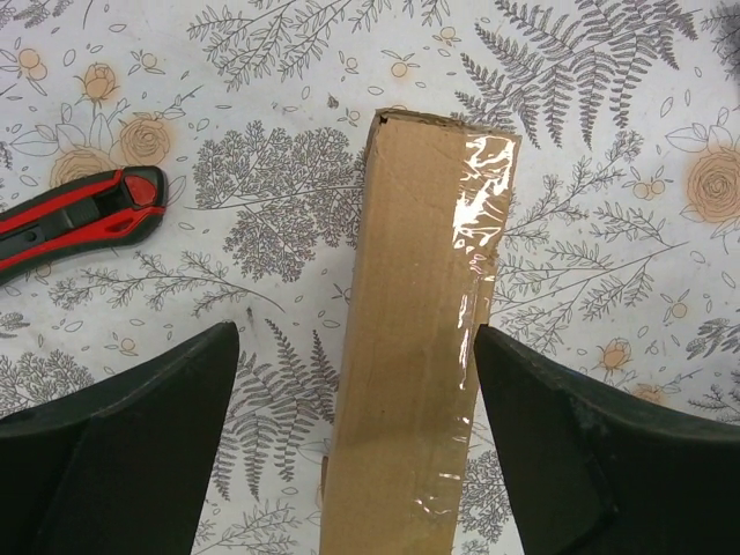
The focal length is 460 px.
Question: what's the forward distance to the taped box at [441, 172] from the fingertips along the tool axis
Report lengths in cm.
Answer: 5

Question: Does the extended centerline of the gripper come within 2 cm of the taped box? True or false?
Answer: false

